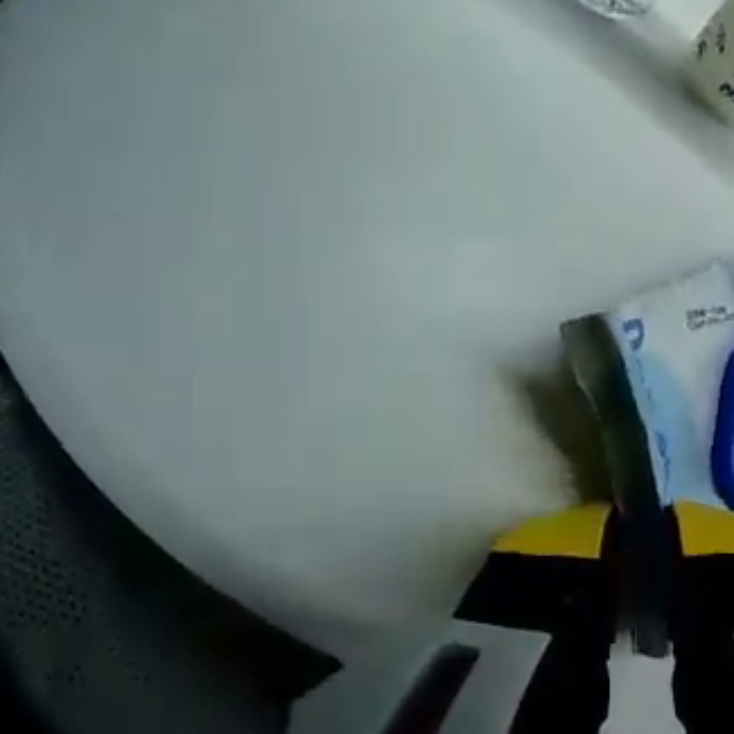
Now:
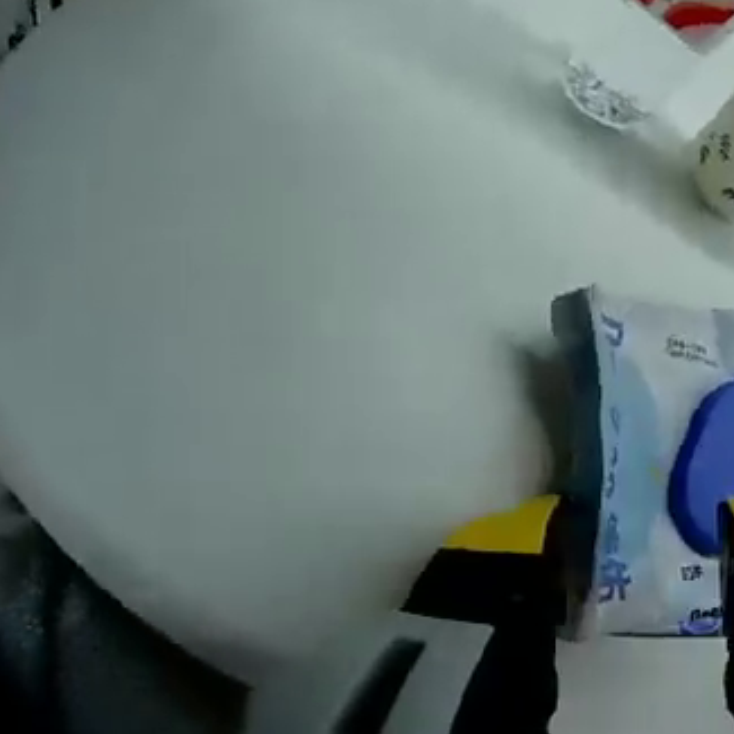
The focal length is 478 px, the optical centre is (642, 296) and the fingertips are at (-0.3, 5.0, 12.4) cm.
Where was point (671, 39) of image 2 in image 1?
out of view
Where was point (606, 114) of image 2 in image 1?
[604, 4]
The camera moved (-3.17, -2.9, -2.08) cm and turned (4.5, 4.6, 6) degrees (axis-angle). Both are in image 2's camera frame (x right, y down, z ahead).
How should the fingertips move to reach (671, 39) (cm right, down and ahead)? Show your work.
Match in image 1: out of view, so can't triangulate
Estimated depth: about 17.8 cm
Right of the camera: about 1.2 cm
Down from the camera: about -10.7 cm
Offset = (right, down, depth) - fingertips = (1.2, -10.7, 17.8) - (-0.3, 5.0, 12.4) = (1.5, -15.7, 5.4) cm
Between the fingers? no
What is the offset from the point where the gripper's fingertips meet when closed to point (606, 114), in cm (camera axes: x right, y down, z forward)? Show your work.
Match in image 1: (604, 4)
Lens distortion: too large to triangulate
Estimated depth: about 21.9 cm
Right of the camera: about -1.8 cm
Down from the camera: about -8.8 cm
Offset = (right, down, depth) - fingertips = (-1.8, -8.8, 21.9) - (-0.3, 5.0, 12.4) = (-1.5, -13.8, 9.5) cm
Between the fingers? no
